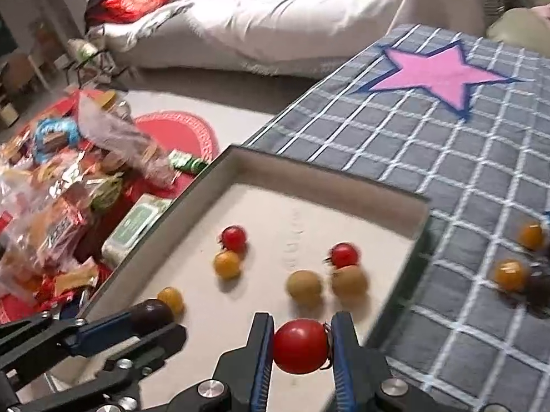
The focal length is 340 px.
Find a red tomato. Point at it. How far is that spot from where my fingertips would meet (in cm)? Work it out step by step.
Where the fingertips would meet: pixel (302, 333), depth ≈ 12.9 cm
Red tomato: pixel (300, 346), depth ≈ 10.6 cm
Forward = object depth − fingertip depth = 10.6 − 12.9 = -2.3 cm
Right of the fingertips ≈ -0.1 cm
Down from the fingertips ≈ -0.2 cm
Total distance = √(forward² + right² + down²) = √((-2.3)² + (-0.1)² + (-0.2)²) = 2.3 cm
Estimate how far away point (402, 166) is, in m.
0.311
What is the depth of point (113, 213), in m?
0.587
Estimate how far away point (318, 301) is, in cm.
24.3
